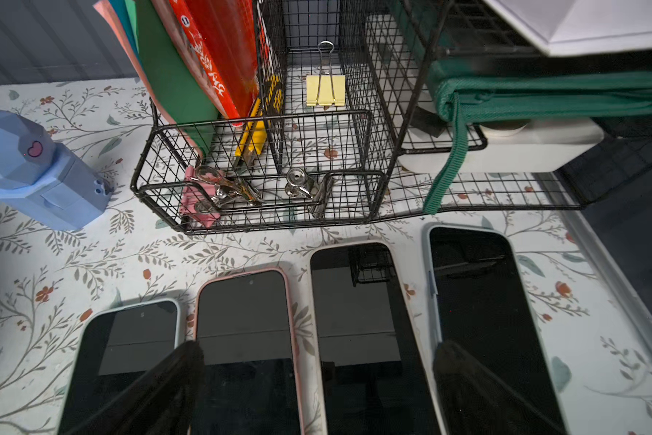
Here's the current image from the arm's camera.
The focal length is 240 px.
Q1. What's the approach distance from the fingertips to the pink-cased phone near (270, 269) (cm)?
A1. about 10.5 cm

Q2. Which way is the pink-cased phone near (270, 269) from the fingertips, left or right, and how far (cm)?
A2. left: 4.7 cm

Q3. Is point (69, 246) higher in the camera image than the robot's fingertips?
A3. yes

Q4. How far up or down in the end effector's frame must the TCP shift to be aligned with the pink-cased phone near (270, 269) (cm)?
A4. down: 4.4 cm

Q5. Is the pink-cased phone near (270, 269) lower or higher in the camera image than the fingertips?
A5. higher

